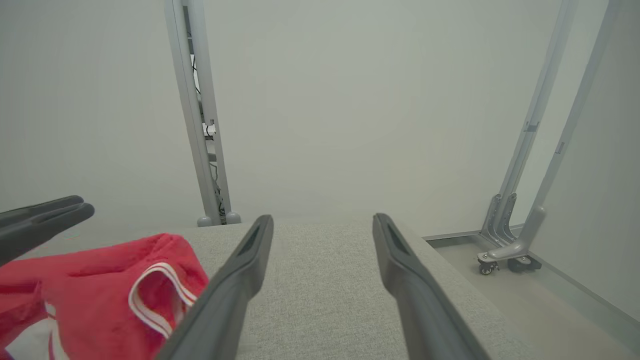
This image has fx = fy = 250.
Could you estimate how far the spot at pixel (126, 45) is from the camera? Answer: About 52 cm
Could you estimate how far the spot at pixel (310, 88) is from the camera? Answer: About 65 cm
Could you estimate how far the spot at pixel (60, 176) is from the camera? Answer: About 57 cm
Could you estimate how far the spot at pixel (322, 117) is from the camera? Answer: About 69 cm
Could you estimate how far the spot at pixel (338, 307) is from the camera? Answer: About 26 cm
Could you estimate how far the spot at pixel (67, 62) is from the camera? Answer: About 50 cm
